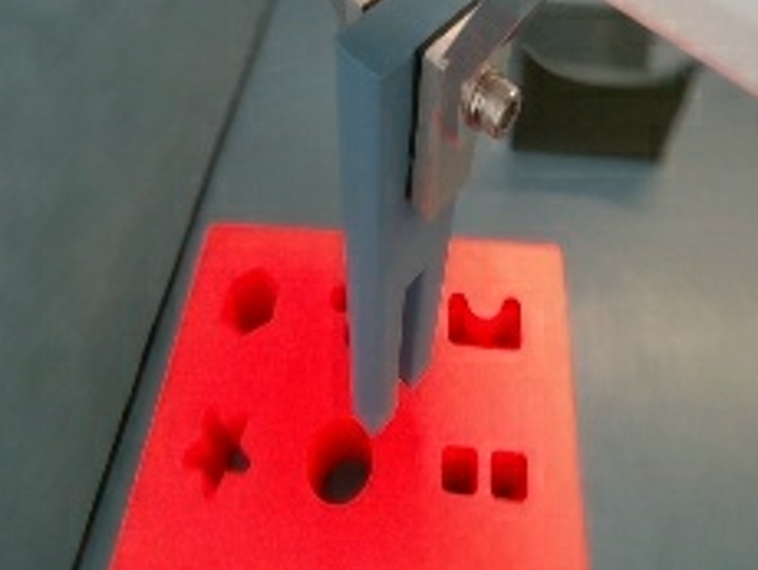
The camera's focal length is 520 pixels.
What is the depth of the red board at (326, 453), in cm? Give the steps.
Physical size ≈ 22.7 cm
Edges: (146, 453), (575, 453)
Size in the image = 575 − 146 = 429 px
Distance = focal length × physical size ÷ size in the image = 520 × 22.7 ÷ 429 = 27.5 cm
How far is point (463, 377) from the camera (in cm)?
28.6
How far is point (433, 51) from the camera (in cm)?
11.8
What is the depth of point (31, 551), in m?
0.284
